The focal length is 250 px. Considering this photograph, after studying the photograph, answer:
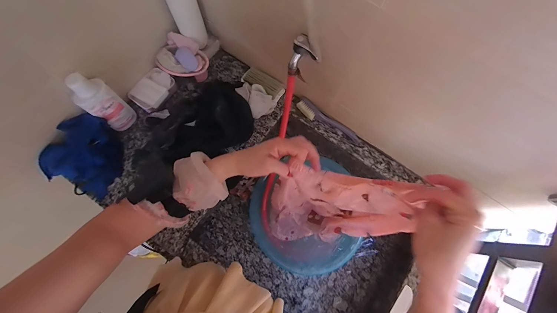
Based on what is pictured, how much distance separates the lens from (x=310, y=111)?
752 millimetres

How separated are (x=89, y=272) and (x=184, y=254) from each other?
1.188 feet

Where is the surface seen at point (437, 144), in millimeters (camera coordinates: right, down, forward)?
(422, -32, 653)

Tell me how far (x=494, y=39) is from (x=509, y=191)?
338 mm

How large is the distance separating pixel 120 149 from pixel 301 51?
601 mm

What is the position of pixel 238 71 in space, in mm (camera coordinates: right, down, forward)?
(-132, -282, 816)

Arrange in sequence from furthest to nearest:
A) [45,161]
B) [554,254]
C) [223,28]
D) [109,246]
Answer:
1. [223,28]
2. [45,161]
3. [554,254]
4. [109,246]

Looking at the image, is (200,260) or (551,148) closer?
(551,148)

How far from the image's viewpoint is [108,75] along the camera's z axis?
0.682m

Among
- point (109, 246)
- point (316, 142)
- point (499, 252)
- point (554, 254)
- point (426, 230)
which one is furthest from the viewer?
point (316, 142)

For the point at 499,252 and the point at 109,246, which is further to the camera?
the point at 499,252

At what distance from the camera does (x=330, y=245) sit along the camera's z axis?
2.405ft

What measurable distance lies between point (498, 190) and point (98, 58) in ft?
3.412

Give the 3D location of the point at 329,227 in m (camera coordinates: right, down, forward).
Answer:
(0.140, 0.195, 0.675)

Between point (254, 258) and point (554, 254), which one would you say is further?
point (254, 258)

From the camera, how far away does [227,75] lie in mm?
806

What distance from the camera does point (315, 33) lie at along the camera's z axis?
0.468 metres

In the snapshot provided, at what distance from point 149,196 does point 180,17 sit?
0.562m

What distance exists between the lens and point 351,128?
76.1 cm

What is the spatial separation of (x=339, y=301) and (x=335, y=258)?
6.93 inches

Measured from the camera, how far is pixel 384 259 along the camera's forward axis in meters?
0.830

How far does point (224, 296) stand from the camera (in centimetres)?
46.6

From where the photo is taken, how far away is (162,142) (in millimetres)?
614
